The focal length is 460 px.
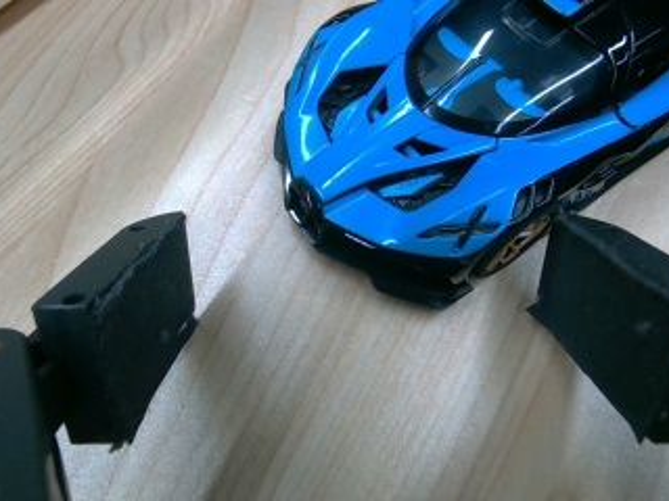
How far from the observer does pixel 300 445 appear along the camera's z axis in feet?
0.303

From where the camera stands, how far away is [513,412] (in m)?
0.093

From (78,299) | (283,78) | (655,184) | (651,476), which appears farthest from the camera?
(283,78)

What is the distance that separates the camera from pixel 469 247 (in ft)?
0.279

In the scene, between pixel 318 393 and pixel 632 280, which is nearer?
pixel 632 280

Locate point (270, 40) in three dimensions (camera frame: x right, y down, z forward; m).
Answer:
(-0.020, -0.065, 0.141)

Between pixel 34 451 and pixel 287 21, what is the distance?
0.136 meters

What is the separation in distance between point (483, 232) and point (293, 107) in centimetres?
4.8

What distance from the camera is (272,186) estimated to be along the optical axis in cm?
11.9

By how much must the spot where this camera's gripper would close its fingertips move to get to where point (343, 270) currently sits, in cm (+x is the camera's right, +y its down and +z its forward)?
(-0.8, 0.3, -0.4)

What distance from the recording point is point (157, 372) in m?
0.080

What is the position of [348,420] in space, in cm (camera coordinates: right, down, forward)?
(0.3, 3.5, 9.4)

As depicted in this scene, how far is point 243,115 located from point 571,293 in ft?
0.312

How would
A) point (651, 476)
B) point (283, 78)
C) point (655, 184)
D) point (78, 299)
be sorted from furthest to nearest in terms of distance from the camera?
1. point (283, 78)
2. point (655, 184)
3. point (651, 476)
4. point (78, 299)

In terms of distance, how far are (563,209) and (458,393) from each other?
0.044 meters

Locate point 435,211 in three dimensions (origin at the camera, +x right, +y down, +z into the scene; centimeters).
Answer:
(1.9, -0.7, 8.7)

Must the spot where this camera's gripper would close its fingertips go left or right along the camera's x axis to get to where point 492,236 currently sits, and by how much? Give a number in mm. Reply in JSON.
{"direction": "right", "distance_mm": 20}

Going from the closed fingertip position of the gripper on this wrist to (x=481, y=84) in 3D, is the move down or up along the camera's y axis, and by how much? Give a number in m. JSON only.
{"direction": "up", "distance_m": 0.035}

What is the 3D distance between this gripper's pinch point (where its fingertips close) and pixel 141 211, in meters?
0.061

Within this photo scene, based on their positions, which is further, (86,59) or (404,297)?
(86,59)

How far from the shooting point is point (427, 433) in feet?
0.303

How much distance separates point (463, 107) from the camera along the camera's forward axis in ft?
0.291

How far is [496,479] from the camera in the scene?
8.8 cm

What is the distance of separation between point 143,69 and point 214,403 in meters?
0.103

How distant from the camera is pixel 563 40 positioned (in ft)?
0.290

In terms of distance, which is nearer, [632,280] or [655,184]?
[632,280]
